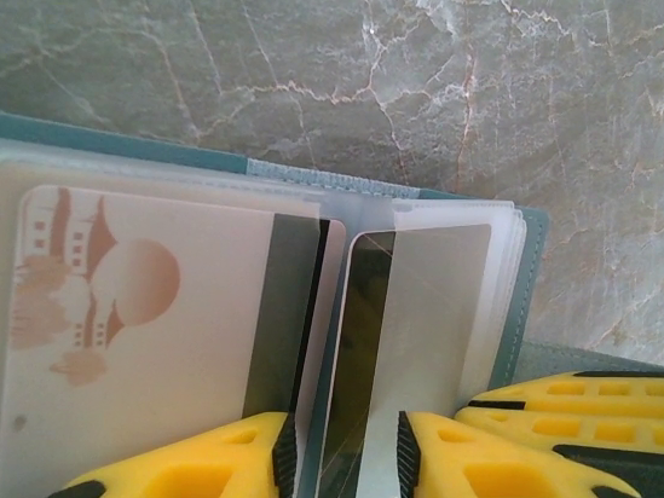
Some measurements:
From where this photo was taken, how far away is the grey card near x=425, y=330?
Roughly 11.1 cm from the viewpoint.
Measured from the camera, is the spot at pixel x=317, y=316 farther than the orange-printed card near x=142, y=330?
Yes
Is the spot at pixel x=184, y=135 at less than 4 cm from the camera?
No
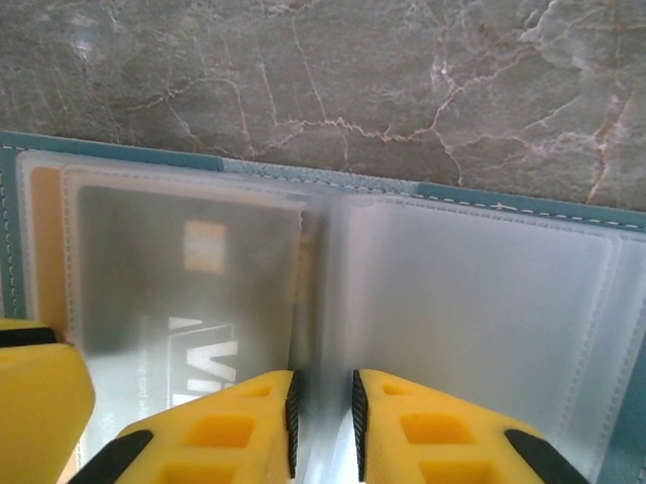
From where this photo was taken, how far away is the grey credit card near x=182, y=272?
Roughly 8.6 cm from the viewpoint.
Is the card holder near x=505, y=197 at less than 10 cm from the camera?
Yes
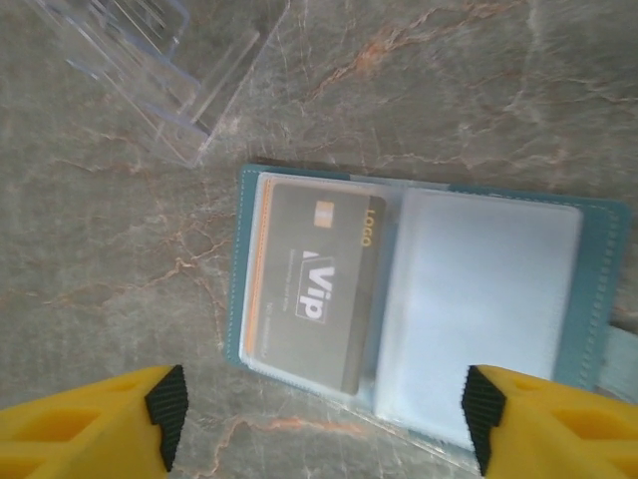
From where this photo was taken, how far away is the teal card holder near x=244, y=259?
Roughly 19.4 cm from the viewpoint.
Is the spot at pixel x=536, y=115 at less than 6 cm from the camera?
No
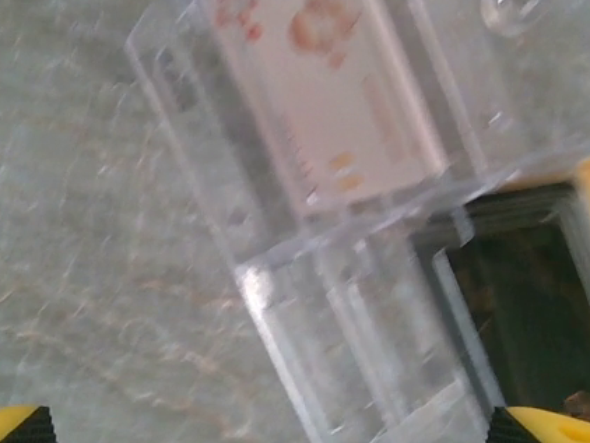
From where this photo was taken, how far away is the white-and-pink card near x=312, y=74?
Roughly 17.7 cm from the viewpoint.
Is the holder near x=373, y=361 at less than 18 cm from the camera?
No
